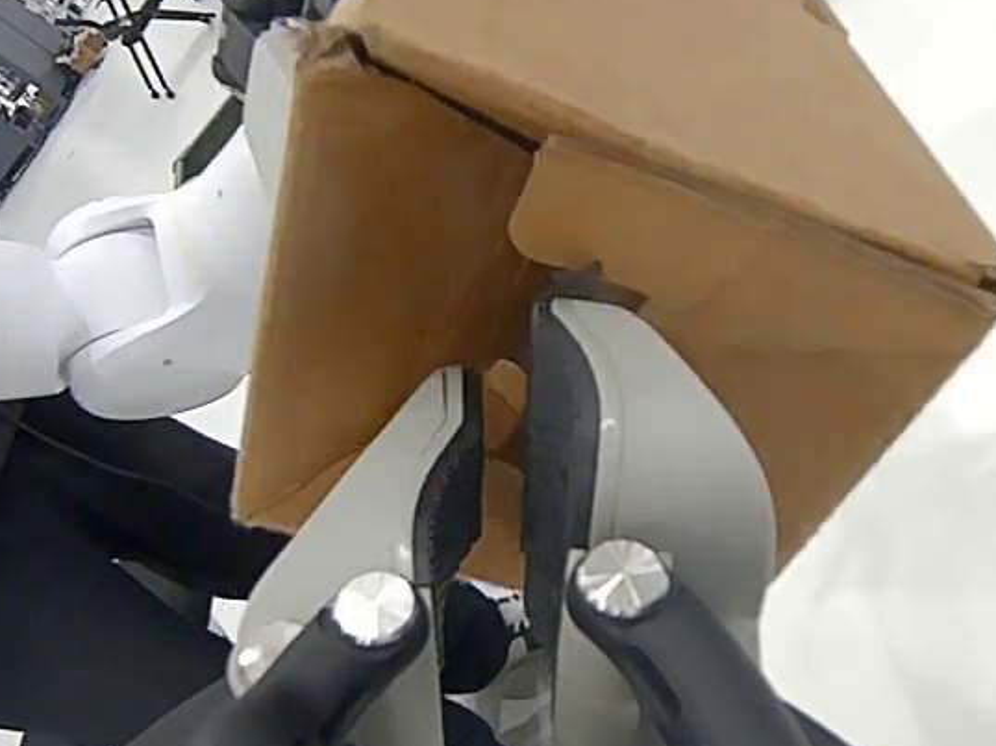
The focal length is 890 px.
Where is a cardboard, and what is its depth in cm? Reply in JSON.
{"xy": [534, 95], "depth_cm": 11.5}
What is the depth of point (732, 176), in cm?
11.8
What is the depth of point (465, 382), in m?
0.12
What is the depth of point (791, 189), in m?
0.12
